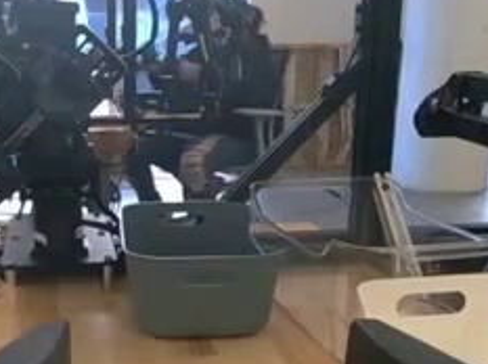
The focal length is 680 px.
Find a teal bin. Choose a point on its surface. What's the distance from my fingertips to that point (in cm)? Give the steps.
Where the fingertips would meet: at (222, 338), depth ≈ 11.0 cm
Teal bin: at (200, 266), depth ≈ 57.7 cm
Ahead = object depth − fingertip depth = 57.7 − 11.0 = 46.7 cm
Right of the fingertips ≈ 2.4 cm
Down from the fingertips ≈ 2.1 cm
Distance = √(ahead² + right² + down²) = √(46.7² + 2.4² + 2.1²) = 46.8 cm
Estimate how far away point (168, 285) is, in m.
0.584
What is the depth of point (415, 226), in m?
0.805
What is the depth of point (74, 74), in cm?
59.3
